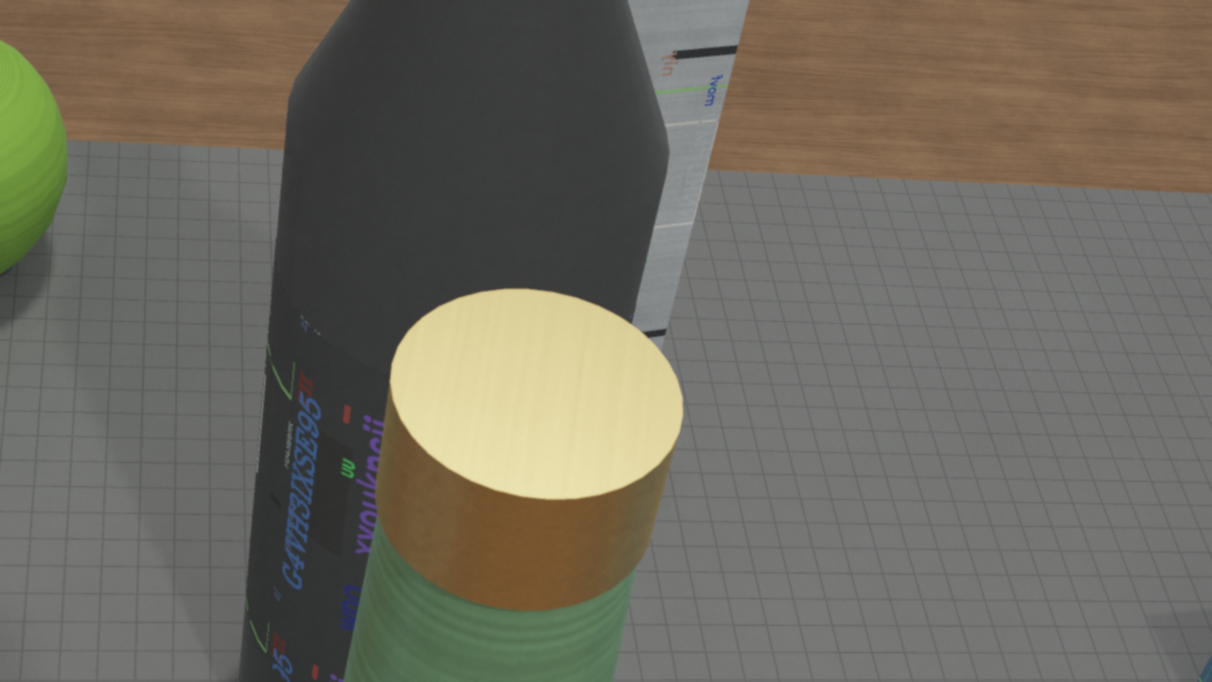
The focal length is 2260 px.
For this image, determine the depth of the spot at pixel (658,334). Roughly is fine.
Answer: Close to 0.63 metres.
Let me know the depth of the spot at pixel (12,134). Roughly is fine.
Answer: It's 0.61 metres away.
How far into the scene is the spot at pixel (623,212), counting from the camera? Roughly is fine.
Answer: Somewhere near 0.43 metres.
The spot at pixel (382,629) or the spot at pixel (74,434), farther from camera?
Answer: Probably the spot at pixel (74,434).
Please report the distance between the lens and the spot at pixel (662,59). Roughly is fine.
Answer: 0.56 metres, roughly.
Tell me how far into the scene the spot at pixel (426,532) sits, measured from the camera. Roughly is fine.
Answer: 0.23 metres or so.
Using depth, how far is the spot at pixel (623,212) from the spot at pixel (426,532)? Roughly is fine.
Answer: approx 0.21 metres
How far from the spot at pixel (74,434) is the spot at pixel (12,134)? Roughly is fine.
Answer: Best guess: 0.08 metres.
